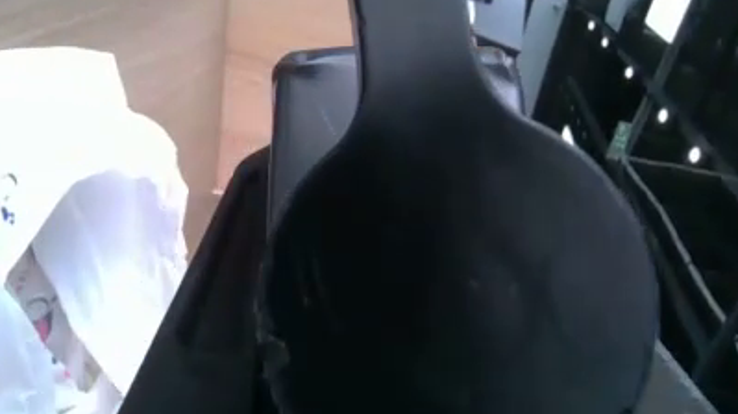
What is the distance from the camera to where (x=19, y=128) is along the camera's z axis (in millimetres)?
299

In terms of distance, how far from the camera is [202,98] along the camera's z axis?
0.726 metres

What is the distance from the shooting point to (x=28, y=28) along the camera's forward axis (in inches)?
14.28

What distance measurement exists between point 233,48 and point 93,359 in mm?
438

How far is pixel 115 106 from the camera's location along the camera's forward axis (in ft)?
1.173

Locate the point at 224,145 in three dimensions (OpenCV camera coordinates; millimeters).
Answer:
(-203, -87, 826)

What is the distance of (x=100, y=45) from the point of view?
1.504 ft

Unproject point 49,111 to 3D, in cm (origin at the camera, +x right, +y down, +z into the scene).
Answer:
(-17.4, -5.2, 31.1)

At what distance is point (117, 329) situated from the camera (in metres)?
0.506

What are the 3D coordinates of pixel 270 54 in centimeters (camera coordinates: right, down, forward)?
(-12.8, -19.7, 76.2)

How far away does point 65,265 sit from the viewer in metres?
0.454

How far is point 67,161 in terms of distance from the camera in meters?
0.306

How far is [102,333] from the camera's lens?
1.621 feet
